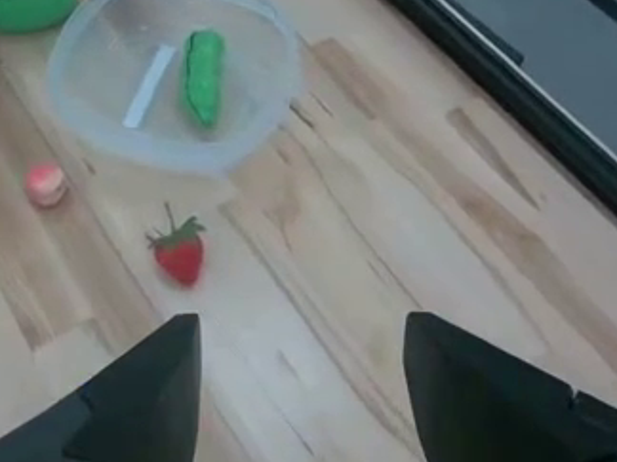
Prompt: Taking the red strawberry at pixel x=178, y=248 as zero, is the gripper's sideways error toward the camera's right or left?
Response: right

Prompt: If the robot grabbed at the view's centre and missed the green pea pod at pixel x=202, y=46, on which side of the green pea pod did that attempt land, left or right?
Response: right

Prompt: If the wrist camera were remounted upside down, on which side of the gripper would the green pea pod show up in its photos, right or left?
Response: right

